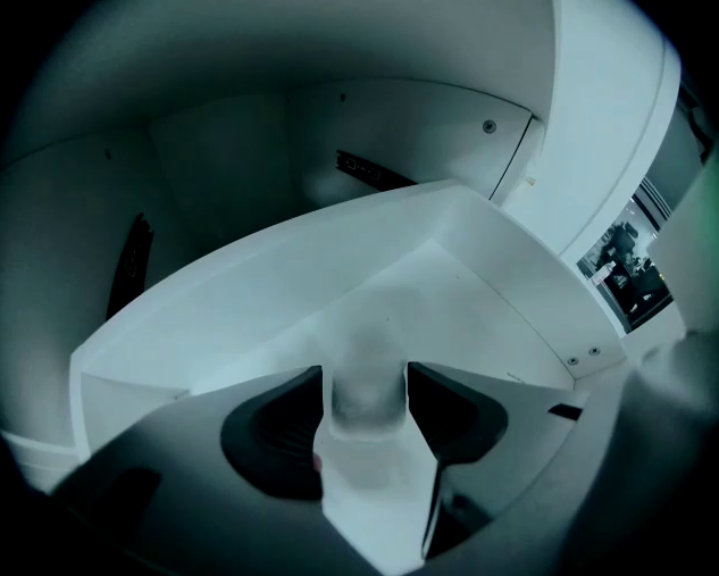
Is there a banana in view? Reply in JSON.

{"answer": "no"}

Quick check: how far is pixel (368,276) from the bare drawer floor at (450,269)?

3.8in

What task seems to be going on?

Handling a white drawer

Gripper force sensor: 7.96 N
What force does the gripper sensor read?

The gripper force sensor reads 7.96 N.

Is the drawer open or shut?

Open

